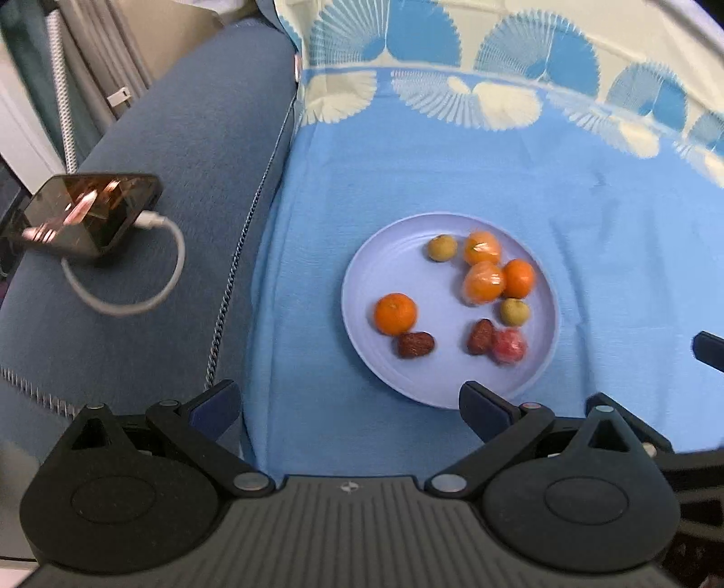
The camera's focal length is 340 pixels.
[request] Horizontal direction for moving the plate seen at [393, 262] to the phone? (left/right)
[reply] left
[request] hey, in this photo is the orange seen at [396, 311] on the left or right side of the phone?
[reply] right
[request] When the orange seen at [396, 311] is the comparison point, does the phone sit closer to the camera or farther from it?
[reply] closer
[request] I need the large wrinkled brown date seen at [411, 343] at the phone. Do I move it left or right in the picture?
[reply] left
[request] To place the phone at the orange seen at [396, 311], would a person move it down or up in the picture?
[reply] down
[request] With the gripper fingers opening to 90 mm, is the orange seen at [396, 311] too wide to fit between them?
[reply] No.
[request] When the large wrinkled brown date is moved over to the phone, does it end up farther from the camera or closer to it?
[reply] closer
